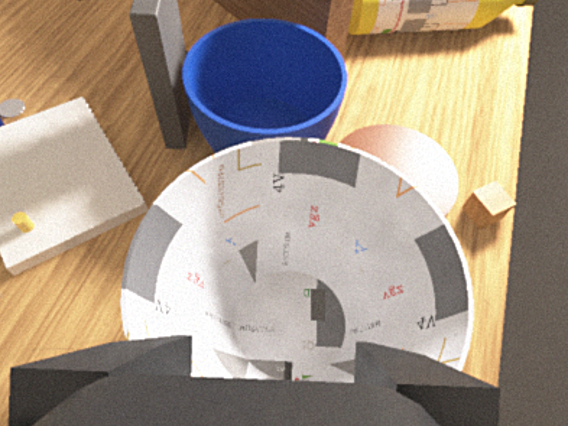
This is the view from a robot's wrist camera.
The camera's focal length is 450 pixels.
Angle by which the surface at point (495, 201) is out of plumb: 90°
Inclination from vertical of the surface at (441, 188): 90°
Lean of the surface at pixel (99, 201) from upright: 90°
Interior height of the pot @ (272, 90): 6.5 cm
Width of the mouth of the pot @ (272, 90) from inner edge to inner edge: 10.4 cm
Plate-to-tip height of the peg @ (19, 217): 1.2 cm
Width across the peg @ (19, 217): 0.9 cm
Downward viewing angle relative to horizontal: 59°
